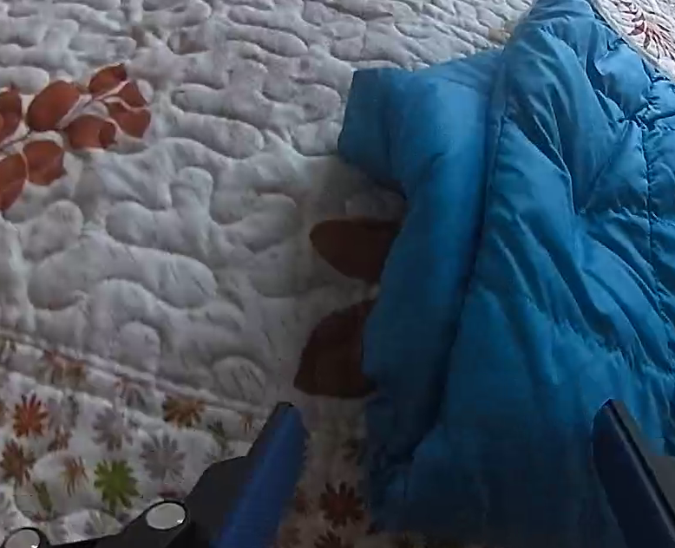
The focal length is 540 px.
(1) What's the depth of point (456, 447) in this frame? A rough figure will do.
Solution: I'd say 118 millimetres.
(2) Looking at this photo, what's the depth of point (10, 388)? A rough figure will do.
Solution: Its depth is about 141 millimetres.
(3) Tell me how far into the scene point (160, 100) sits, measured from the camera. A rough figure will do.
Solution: Close to 202 millimetres.
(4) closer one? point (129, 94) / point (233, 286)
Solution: Point (233, 286), by the look of it.
